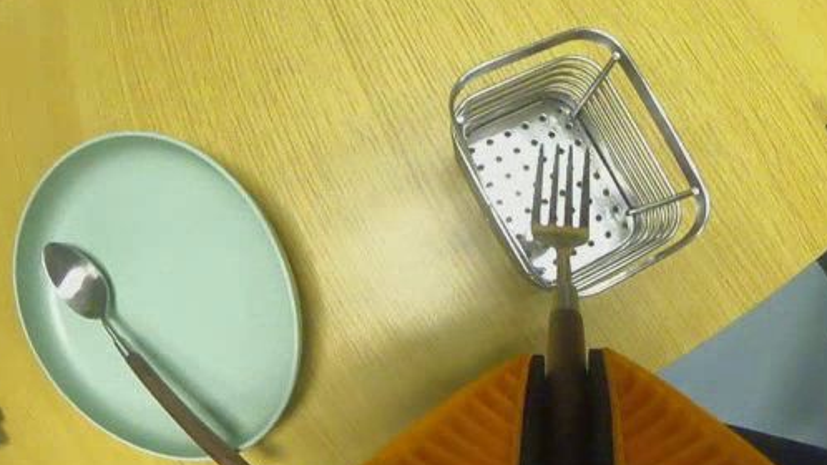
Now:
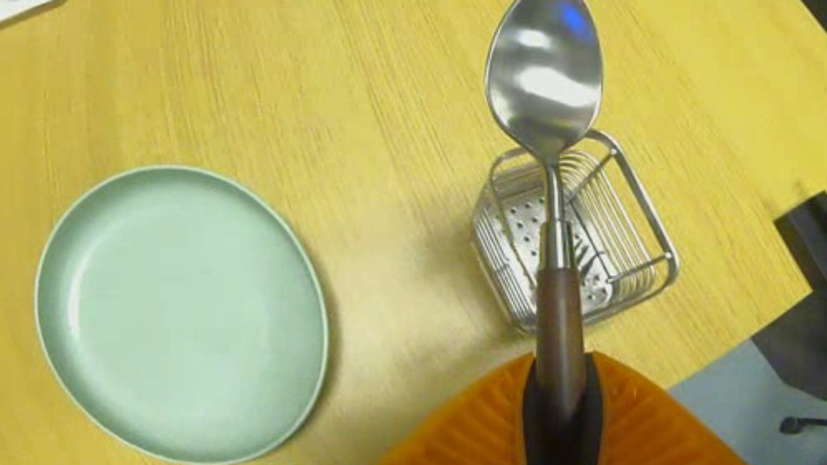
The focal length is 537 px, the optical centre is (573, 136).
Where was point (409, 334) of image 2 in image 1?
[397, 289]
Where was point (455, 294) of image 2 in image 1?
[447, 236]
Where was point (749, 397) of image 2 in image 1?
[804, 307]
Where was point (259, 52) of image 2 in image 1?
out of view
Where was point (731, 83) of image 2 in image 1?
out of view
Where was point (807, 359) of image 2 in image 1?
out of view
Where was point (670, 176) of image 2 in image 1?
[700, 77]
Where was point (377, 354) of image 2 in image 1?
[364, 317]
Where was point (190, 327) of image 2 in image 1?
[164, 308]
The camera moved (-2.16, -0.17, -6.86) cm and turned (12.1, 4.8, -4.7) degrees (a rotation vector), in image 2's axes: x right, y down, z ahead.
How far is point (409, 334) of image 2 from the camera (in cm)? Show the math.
Same point in image 1: (397, 289)
Lens distortion: too large to triangulate
Depth by eye ≈ 29.3 cm
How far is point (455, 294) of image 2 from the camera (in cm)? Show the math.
Same point in image 1: (447, 236)
Lens distortion: too large to triangulate
Depth by eye ≈ 31.6 cm
